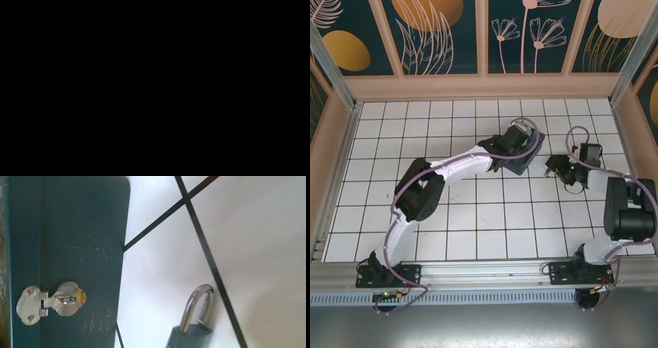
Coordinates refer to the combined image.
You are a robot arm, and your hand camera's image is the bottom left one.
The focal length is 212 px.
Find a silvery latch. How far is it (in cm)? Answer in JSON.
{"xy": [50, 303], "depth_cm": 12.7}
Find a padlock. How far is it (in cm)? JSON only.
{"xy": [186, 341], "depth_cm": 11.1}
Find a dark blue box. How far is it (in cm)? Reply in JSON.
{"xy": [67, 233], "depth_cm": 12.7}
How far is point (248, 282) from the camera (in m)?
0.098
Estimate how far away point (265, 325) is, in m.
0.095
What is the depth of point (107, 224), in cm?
14.5
